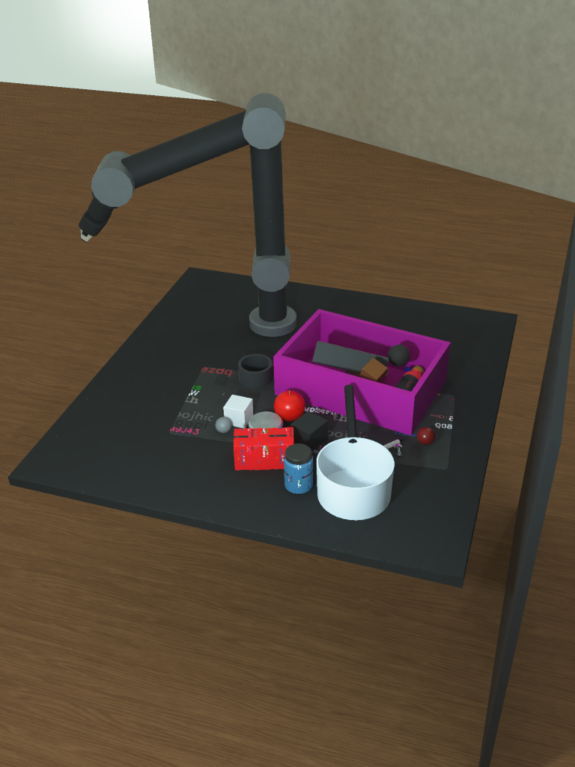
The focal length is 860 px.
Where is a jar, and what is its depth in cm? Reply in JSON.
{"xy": [298, 468], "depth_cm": 188.8}
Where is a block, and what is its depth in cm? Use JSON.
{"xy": [239, 410], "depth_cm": 210.5}
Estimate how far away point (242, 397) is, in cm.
214.7
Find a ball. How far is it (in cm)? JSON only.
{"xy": [426, 436], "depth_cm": 204.3}
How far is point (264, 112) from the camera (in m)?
2.100
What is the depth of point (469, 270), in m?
4.366
